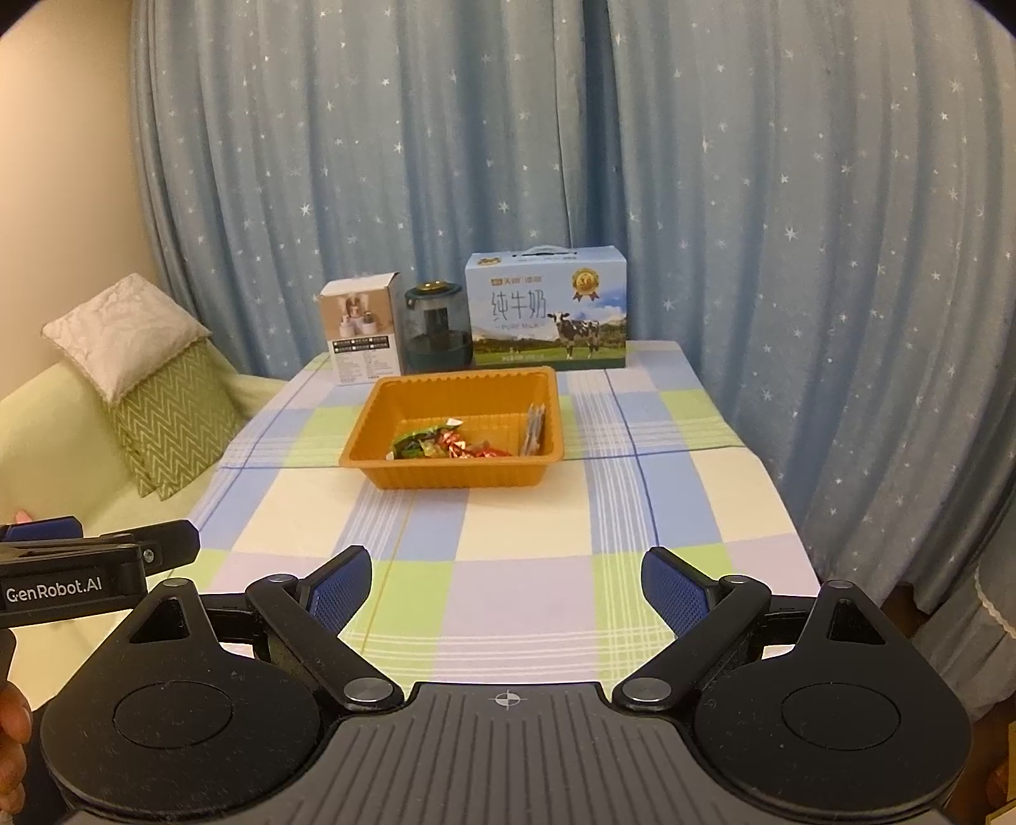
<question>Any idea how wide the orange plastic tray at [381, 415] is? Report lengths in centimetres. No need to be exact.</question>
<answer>28</answer>
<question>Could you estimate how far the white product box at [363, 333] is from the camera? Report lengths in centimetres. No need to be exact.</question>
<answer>83</answer>
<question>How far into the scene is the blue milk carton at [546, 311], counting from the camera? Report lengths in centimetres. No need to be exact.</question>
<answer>80</answer>
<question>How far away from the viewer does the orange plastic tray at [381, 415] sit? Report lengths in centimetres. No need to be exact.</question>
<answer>69</answer>
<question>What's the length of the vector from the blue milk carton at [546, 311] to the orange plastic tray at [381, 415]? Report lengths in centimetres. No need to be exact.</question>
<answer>33</answer>
